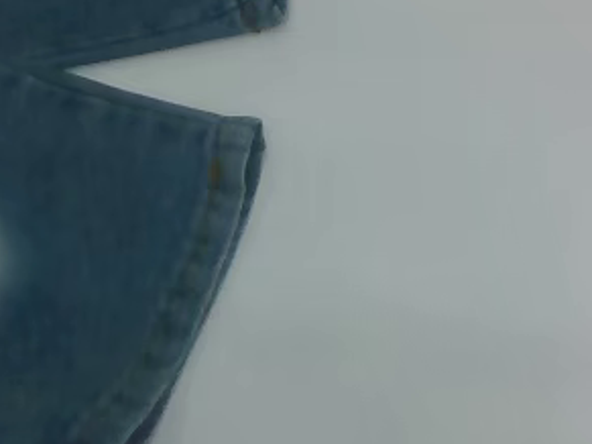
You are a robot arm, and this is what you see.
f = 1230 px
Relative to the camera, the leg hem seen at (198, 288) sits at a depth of 49.1 centimetres.
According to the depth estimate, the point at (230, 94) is 55.2 centimetres from the camera.
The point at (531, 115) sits 54.1 centimetres from the camera.
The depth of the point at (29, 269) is 49.9 centimetres.
